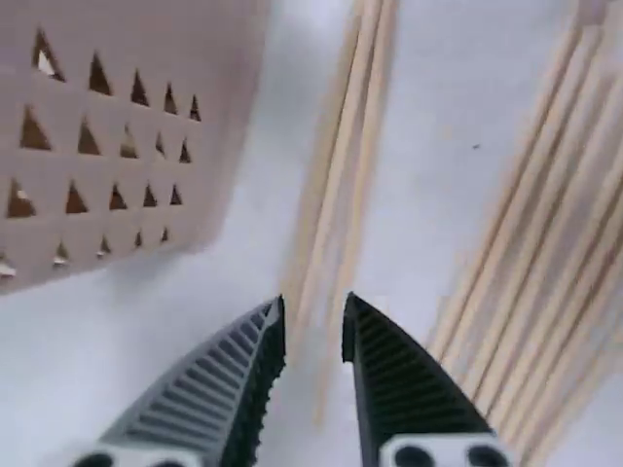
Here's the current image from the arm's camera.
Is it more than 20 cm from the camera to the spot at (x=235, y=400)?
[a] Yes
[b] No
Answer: b
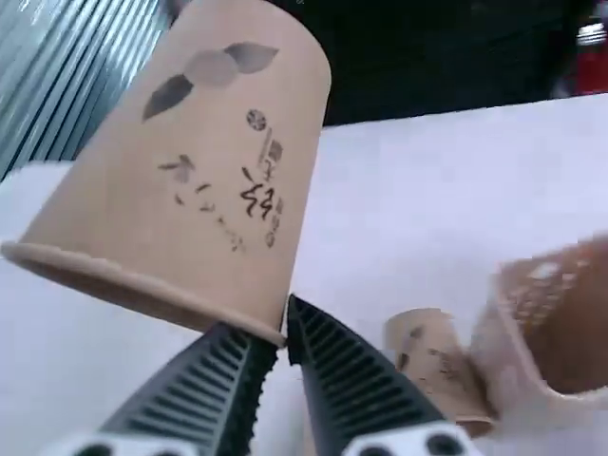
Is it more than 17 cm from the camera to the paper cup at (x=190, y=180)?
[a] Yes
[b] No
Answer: b
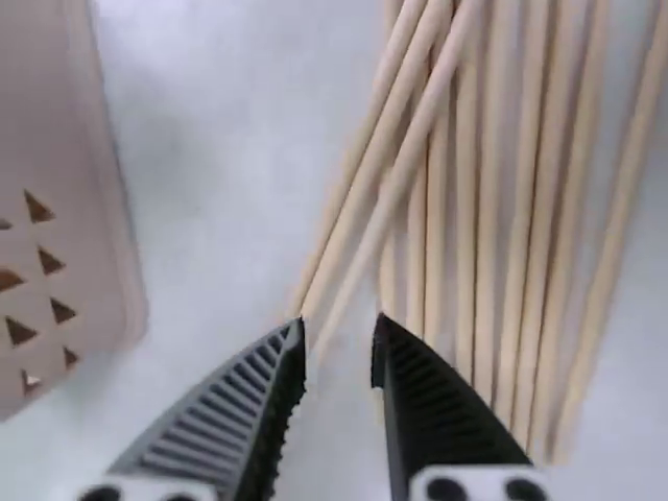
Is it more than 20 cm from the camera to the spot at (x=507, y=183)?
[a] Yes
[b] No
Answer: b
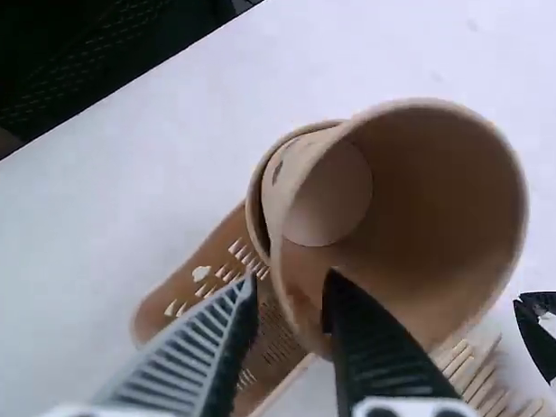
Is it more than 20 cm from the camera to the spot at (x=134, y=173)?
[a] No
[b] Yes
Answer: b
